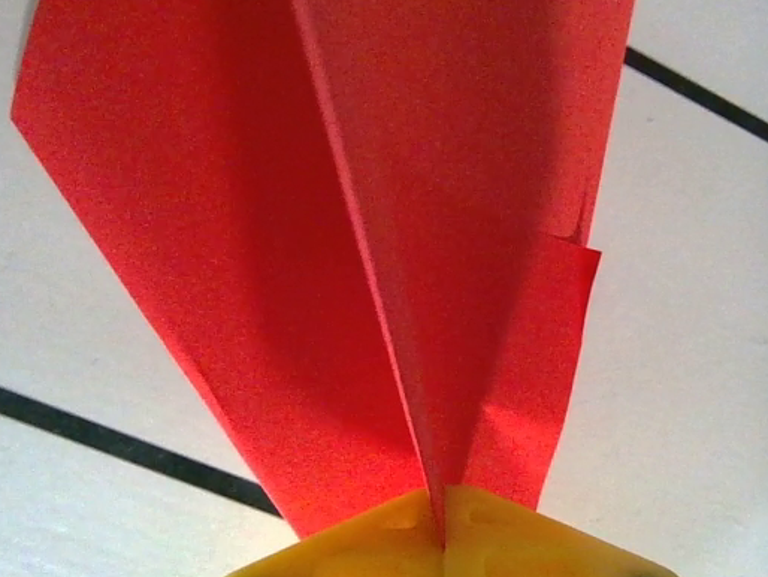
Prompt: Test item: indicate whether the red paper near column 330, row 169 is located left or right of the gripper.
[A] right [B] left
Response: B

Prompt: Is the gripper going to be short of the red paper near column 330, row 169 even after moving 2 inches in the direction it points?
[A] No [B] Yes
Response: A

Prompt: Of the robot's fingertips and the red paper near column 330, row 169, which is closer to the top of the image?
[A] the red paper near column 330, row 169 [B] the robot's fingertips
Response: A

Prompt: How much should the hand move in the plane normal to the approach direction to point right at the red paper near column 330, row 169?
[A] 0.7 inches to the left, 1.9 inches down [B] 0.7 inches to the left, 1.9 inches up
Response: B

